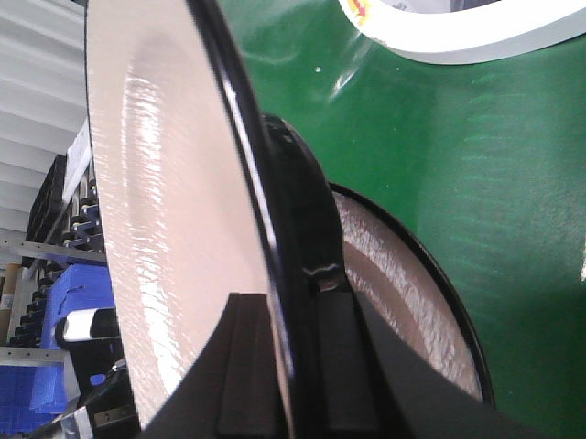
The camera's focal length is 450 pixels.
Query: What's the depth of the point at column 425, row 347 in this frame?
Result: Maybe 0.186 meters.
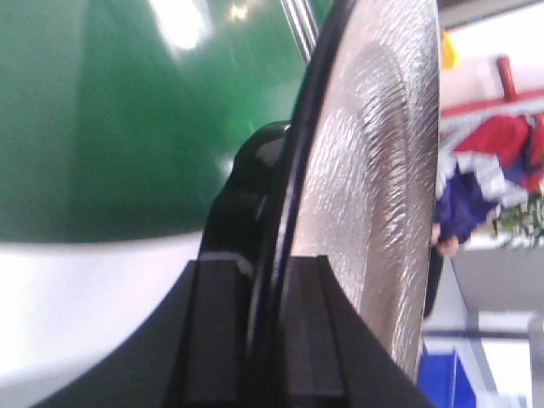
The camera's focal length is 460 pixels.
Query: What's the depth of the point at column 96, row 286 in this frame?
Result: Maybe 0.342 meters.
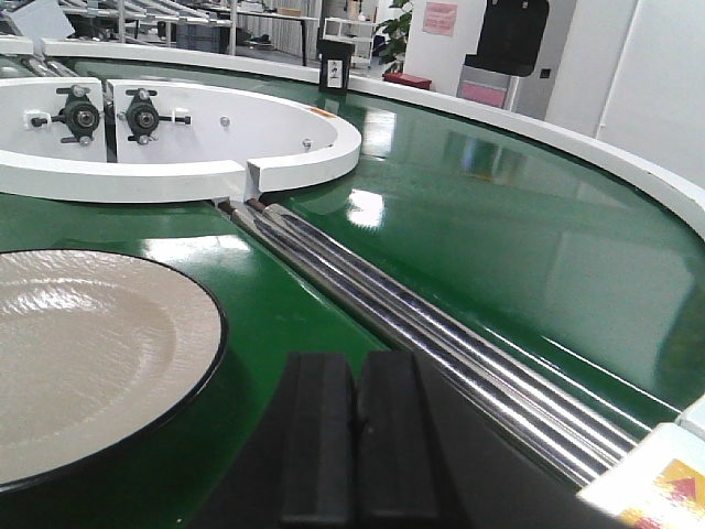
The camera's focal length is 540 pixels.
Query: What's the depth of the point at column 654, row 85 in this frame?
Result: Maybe 2.741 meters.
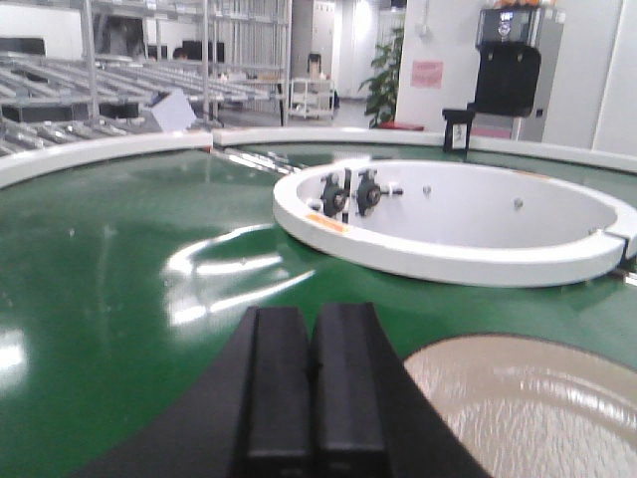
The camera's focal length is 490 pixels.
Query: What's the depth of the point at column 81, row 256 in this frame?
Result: Maybe 0.602 meters.
